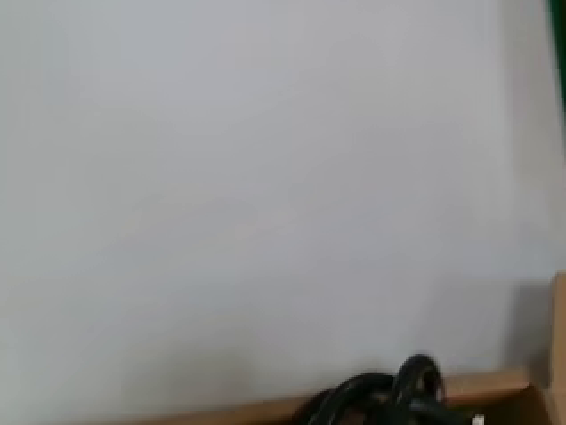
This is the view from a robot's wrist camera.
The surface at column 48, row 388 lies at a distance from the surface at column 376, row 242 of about 14.4 cm.
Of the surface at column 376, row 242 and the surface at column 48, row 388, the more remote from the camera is the surface at column 376, row 242.
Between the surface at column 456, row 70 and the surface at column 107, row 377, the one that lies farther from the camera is the surface at column 456, row 70.
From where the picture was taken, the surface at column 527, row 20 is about 36.5 cm away.
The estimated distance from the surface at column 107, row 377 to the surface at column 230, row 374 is 4.6 cm.
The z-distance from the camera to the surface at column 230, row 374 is 27.3 cm.
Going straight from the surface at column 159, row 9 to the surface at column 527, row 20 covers 18.8 cm.
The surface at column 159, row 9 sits 32.5 cm from the camera.
